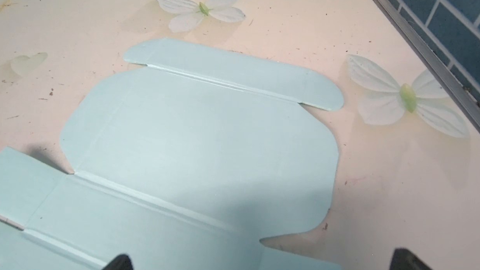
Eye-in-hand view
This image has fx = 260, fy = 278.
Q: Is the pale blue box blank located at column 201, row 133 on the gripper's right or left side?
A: left
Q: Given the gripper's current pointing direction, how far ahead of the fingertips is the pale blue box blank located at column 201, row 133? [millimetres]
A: 120 mm
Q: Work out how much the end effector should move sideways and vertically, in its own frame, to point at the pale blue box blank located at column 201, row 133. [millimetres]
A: left: 43 mm / down: 20 mm
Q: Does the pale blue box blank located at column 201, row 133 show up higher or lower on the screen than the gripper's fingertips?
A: higher
